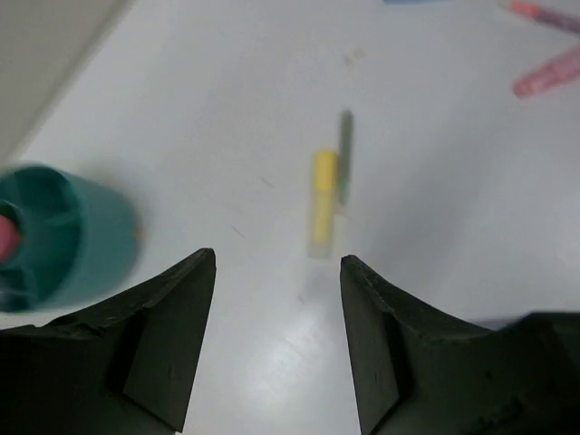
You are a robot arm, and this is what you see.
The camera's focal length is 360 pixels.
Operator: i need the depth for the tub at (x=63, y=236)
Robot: approximately 361 mm
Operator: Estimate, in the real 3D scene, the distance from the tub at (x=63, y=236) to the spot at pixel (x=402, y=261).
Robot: approximately 351 mm
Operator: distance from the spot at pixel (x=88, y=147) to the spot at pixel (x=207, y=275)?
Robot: approximately 431 mm
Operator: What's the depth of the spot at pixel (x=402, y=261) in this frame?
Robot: approximately 372 mm
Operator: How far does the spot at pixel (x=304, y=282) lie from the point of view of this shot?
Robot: approximately 389 mm
